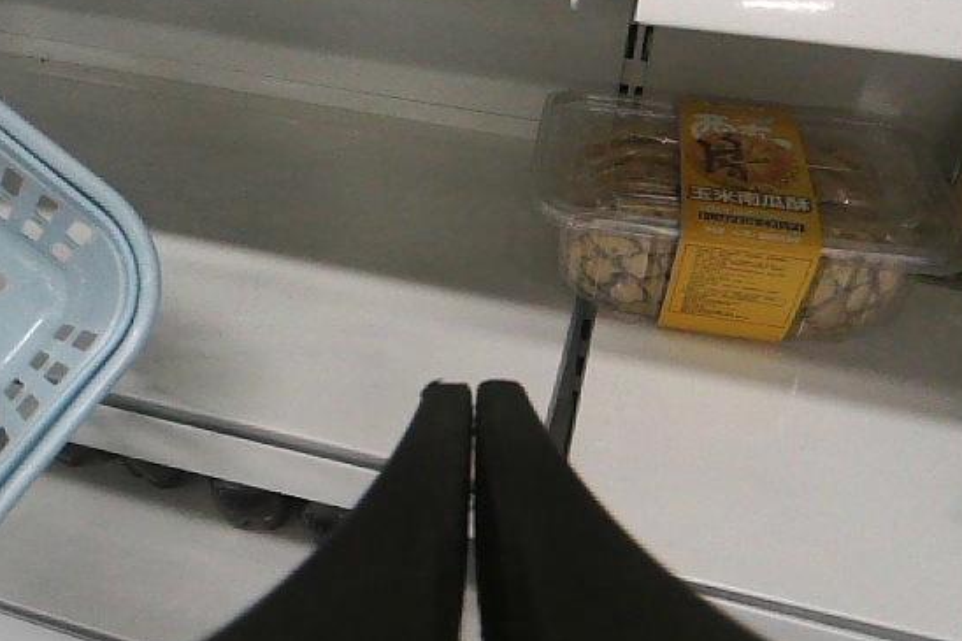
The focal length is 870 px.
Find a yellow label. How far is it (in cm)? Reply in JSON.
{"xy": [750, 243], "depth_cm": 46.2}
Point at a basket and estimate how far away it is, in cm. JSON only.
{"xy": [34, 260], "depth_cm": 38.3}
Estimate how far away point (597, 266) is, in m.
0.512
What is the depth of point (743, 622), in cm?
39.3
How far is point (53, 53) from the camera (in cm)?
81.2
